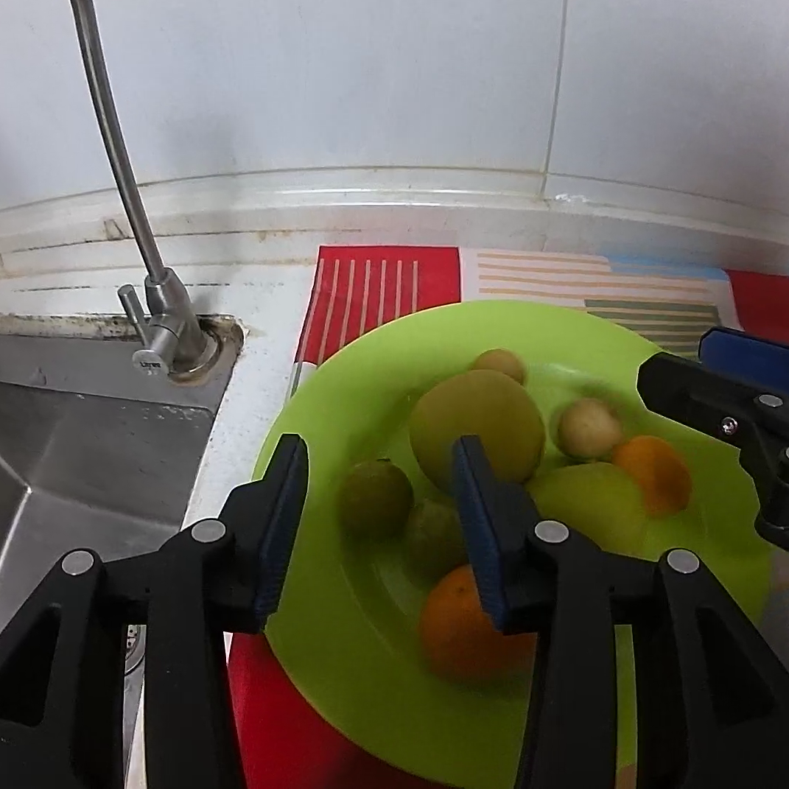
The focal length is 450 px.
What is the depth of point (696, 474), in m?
0.160
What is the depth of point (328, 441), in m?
0.180
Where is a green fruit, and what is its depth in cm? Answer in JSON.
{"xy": [485, 404], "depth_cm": 15.1}
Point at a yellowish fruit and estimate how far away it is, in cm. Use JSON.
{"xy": [595, 498], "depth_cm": 12.1}
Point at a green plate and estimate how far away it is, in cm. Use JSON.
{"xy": [341, 634], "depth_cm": 12.5}
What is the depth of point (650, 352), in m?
0.203
